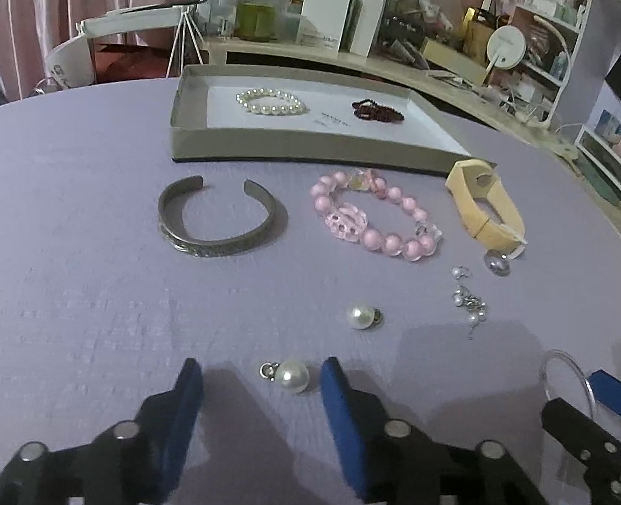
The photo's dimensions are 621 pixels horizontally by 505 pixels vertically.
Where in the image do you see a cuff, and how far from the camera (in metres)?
(221, 218), 0.187 metres

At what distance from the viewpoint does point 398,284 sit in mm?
181

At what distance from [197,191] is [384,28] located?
3.255 ft

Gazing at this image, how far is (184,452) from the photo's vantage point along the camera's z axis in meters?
0.073

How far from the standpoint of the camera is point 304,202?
0.700 ft

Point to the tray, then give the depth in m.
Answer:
(307,151), 0.241 m

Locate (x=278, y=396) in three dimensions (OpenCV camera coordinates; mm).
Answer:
(-12, 57, 122)

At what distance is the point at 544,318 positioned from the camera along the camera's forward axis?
0.194 metres

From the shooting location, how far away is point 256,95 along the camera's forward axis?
337 mm

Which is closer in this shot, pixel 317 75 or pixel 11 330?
pixel 11 330

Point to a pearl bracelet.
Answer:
[271, 102]

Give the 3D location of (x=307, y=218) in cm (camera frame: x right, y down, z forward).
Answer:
(-0.1, -2.1, 20.3)

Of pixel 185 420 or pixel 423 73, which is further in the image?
pixel 423 73

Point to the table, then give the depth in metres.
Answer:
(22, 269), 0.131 metres

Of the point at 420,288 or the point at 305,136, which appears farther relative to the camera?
the point at 305,136

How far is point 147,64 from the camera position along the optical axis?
619 millimetres

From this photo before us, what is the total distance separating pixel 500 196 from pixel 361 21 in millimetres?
704

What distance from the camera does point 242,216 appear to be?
0.192 metres

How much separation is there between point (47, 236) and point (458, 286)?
25.2 centimetres

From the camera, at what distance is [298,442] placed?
0.364 ft

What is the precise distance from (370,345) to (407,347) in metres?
0.020
